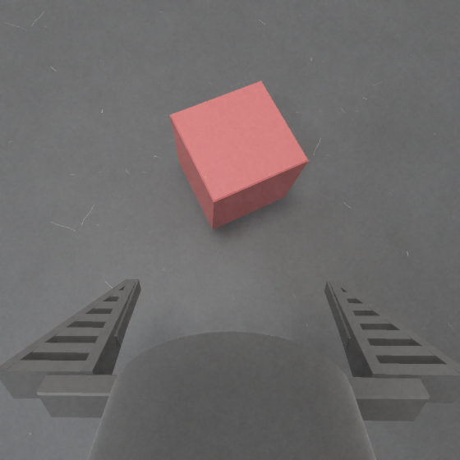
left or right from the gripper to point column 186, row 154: left
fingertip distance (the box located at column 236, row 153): 86 mm
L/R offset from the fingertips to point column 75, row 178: left by 122 mm
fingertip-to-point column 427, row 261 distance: 188 mm
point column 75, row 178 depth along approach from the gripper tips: 122 mm
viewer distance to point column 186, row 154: 184 mm
